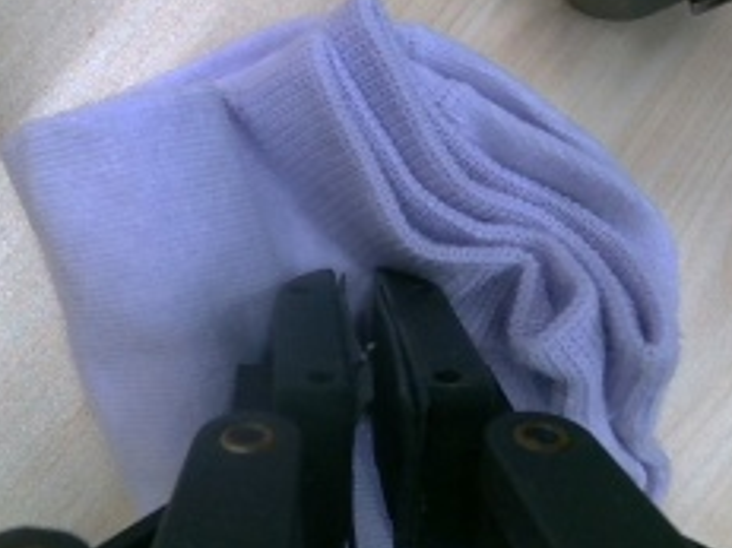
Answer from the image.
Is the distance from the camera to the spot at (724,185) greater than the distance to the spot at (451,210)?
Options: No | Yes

Yes

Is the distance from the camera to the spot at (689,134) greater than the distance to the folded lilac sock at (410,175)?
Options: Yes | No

Yes

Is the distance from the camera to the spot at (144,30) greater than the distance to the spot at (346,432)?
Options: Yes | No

Yes

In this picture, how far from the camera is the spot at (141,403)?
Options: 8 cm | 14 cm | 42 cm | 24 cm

8 cm

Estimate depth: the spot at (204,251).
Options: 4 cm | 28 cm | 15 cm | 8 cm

8 cm

